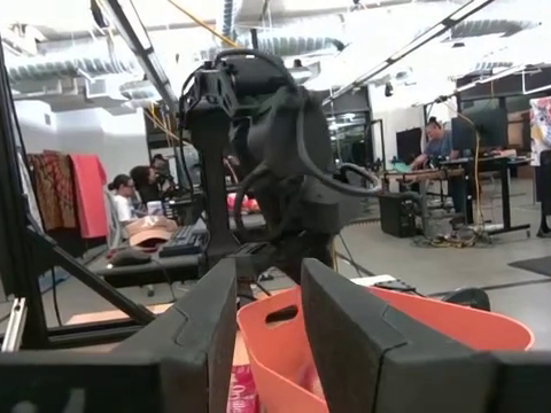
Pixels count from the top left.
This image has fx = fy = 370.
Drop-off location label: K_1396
Prompt: Does point 528,282 appear deeper in the image than point 9,177? Reply YES or NO.
Response: YES

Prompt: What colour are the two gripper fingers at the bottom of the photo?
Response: The gripper fingers are dark grey or black.

Prompt: how much further is the basket at pixel 277,353 than point 204,305 from the cam
Use a full sentence.
Response: The basket at pixel 277,353 is farther from the camera than point 204,305 by 42.6 cm.

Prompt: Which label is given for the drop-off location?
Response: The drop-off location label is K_1396.

Prompt: How much distance lies between the basket at pixel 277,353 and point 494,53, point to point? Use a full sentence.
Response: The straight-line distance between the basket at pixel 277,353 and point 494,53 is 615.3 cm.

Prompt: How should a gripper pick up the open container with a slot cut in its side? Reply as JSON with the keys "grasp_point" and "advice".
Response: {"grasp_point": "the rim or the slot-shaped handle", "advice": "Grip it firmly but gently and keep it level so nothing inside spills out."}

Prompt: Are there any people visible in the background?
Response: Yes, there are people in the background.

